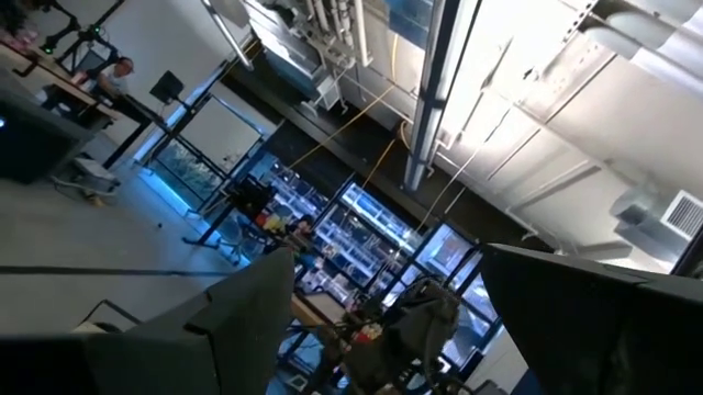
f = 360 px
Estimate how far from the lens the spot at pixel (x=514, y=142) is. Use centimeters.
313.9
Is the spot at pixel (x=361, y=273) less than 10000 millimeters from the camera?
Yes.
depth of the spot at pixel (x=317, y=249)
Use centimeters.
393.1
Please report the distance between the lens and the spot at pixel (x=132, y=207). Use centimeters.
325.8
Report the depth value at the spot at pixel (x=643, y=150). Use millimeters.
2303
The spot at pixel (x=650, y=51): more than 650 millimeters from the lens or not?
Yes.
